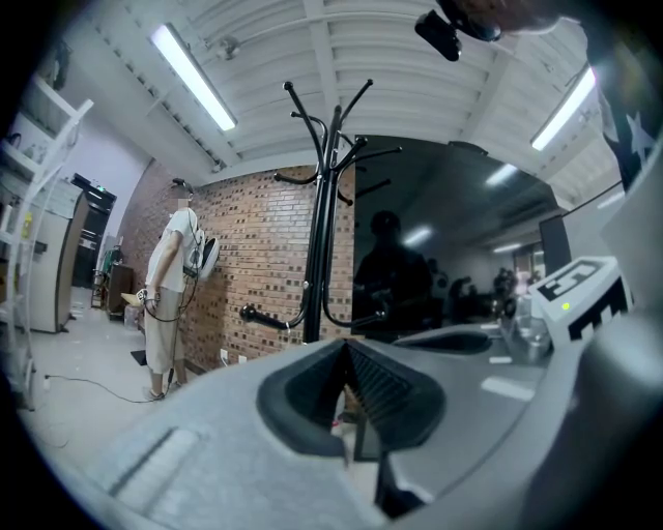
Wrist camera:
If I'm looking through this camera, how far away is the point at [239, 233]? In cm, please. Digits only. 132.6
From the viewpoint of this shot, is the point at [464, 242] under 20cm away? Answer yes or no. no
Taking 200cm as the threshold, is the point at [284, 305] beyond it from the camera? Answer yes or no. no
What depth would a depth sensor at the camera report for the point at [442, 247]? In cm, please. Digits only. 37.5
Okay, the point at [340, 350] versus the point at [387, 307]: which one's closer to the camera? point at [340, 350]
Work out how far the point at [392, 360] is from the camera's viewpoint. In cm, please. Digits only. 7.1
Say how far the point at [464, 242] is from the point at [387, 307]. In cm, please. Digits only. 29.0
